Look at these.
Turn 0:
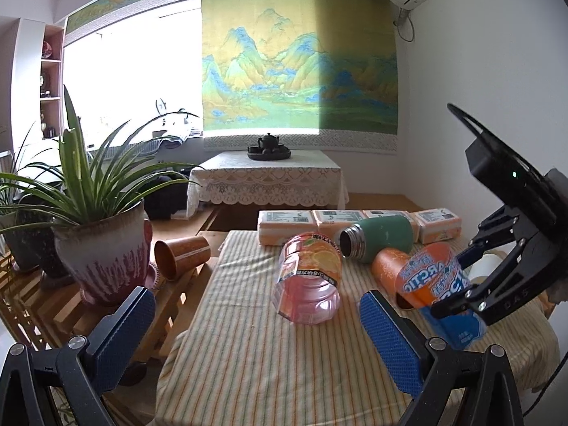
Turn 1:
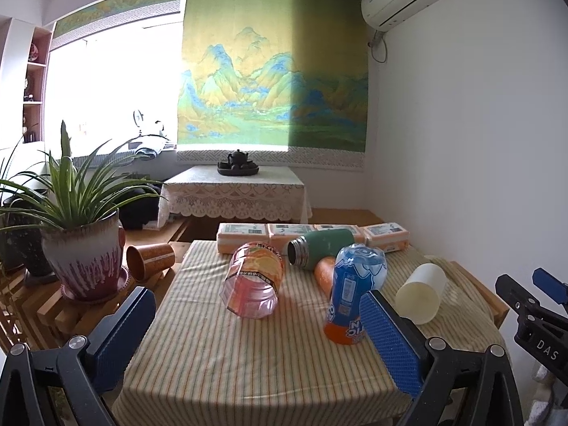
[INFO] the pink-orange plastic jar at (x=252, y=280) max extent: 115 mm
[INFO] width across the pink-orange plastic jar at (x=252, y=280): 76 mm
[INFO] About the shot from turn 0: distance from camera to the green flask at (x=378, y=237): 362 mm
